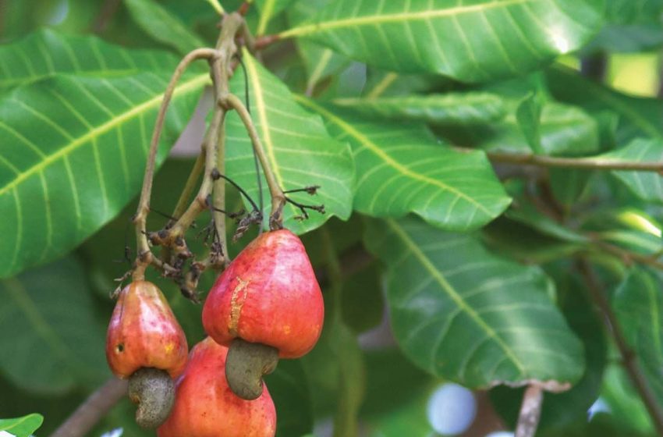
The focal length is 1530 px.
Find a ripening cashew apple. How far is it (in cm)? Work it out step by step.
Position in the image: (264, 309)
Endpoints: (239, 395), (287, 231)
Size in pixels = sqrt((287 - 239)**2 + (395 - 231)**2) = 171 px
True size ~ 7.1 cm
Depth = focal length * true size / size in pixels = 1530 * 7.1 / 171 = 63.5 cm
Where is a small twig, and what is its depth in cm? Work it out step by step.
Position in the image: (152, 156)
Endpoints: (133, 278), (191, 51)
Size in pixels = sqrt((191 - 133)**2 + (278 - 51)**2) = 234 px
True size ~ 10.3 cm
Depth = focal length * true size / size in pixels = 1530 * 10.3 / 234 = 67.3 cm
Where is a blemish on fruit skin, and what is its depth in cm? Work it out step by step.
Position in the image: (237, 304)
Endpoints: (231, 334), (241, 278)
Size in pixels = sqrt((241 - 231)**2 + (334 - 278)**2) = 57 px
True size ~ 2.4 cm
Depth = focal length * true size / size in pixels = 1530 * 2.4 / 57 = 64.4 cm
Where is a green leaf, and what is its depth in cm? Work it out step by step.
Position in the image: (473, 310)
Endpoints: (365, 237), (576, 381)
Size in pixels = sqrt((576 - 365)**2 + (381 - 237)**2) = 255 px
True size ~ 15.5 cm
Depth = focal length * true size / size in pixels = 1530 * 15.5 / 255 = 93.0 cm
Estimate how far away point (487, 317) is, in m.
0.92
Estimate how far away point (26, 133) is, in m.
0.82
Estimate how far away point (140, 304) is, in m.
0.65
